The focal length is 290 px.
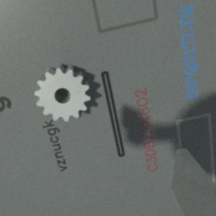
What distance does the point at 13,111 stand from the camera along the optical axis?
23.7cm

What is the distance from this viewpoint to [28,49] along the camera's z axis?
22.0 centimetres

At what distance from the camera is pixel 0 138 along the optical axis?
9.62 inches

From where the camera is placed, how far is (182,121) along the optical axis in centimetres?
25.4

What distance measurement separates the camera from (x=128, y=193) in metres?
0.276

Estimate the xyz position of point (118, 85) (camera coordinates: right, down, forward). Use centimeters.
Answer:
(0.9, -1.8, 23.7)

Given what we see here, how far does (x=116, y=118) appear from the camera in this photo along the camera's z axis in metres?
0.247

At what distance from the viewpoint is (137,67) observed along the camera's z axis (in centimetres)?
23.3

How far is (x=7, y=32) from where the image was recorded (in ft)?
0.705

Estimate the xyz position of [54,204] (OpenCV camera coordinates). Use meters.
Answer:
(-0.052, 0.094, 0.273)

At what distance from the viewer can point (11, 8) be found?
20.9cm
